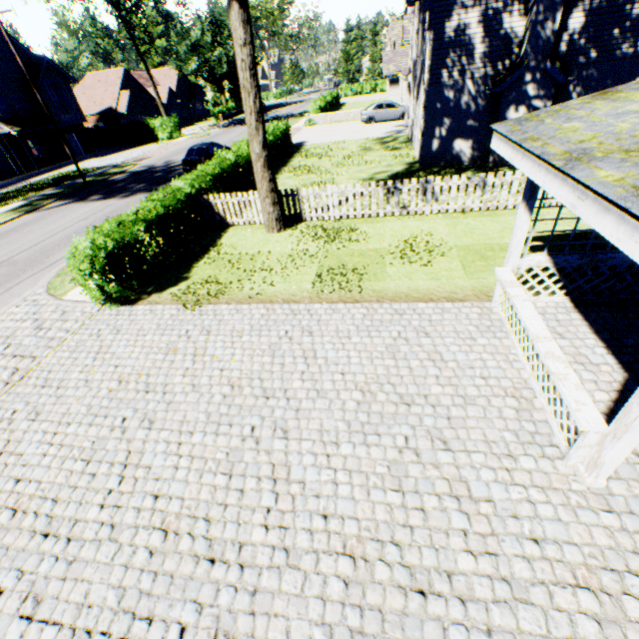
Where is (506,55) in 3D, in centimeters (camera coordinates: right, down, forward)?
(786, -1109, 1341)

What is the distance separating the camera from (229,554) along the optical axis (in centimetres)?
400

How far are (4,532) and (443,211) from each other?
13.3 metres

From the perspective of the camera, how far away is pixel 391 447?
4848 mm

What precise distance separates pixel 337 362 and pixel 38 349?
24.4ft

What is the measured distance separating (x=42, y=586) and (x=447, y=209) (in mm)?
13620

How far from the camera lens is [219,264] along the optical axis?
10.5m

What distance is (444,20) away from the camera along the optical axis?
1304 cm

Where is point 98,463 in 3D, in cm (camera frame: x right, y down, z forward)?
(-361, 236, 522)

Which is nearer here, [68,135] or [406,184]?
[406,184]

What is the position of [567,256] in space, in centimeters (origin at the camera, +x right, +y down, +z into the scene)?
(501, -128, 645)

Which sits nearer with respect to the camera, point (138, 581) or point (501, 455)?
point (138, 581)

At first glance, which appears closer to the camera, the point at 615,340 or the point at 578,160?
the point at 578,160

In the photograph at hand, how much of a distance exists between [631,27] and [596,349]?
15294mm

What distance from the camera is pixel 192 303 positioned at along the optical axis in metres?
8.73

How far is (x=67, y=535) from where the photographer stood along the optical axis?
440 cm

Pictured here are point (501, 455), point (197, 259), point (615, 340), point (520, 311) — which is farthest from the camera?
point (197, 259)

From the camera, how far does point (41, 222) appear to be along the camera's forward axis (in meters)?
17.0

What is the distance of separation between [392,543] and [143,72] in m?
72.4

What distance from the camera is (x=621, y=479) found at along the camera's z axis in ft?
13.6

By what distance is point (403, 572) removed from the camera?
3.66 metres

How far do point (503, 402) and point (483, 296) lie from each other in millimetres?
3111

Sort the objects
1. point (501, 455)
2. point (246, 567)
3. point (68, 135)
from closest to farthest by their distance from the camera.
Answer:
1. point (246, 567)
2. point (501, 455)
3. point (68, 135)
